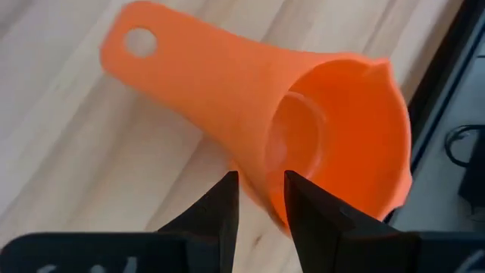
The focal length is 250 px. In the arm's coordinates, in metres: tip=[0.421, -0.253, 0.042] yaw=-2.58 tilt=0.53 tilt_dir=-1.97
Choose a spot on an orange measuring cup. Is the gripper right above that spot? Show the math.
Orange measuring cup: at (301, 111)
Going straight down, the gripper lands at: (229, 165)
Offset right in the picture ≈ 0.039 m
Offset up in the picture ≈ 0.032 m
Picture right, in the arm's axes = (cos(yaw), sin(yaw)) = (cos(-2.58), sin(-2.58)) = (-0.846, -0.533)
Picture up, in the arm's axes = (-sin(yaw), cos(yaw)) = (0.533, -0.846)
Move = offset right × picture right + offset up × picture up = 0.039 × (-0.846, -0.533) + 0.032 × (0.533, -0.846) = (-0.016, -0.048) m
Target = tip + move = (0.421, -0.253) + (-0.016, -0.048) = (0.405, -0.301) m
Distance to move = √((-0.016)² + (-0.048)²) = 0.051 m
Lined up (within 0.02 m)? 0.051 ≥ 0.02, so no
